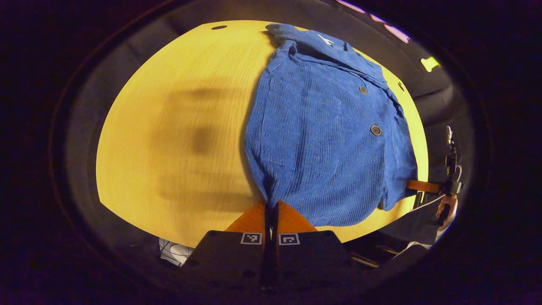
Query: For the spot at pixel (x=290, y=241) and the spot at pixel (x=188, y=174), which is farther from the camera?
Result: The spot at pixel (x=188, y=174)
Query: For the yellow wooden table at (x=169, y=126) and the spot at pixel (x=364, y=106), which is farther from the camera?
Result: The spot at pixel (x=364, y=106)
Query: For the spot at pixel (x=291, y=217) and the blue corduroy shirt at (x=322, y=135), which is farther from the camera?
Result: The blue corduroy shirt at (x=322, y=135)
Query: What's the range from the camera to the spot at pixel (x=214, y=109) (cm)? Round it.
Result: Approximately 16 centimetres
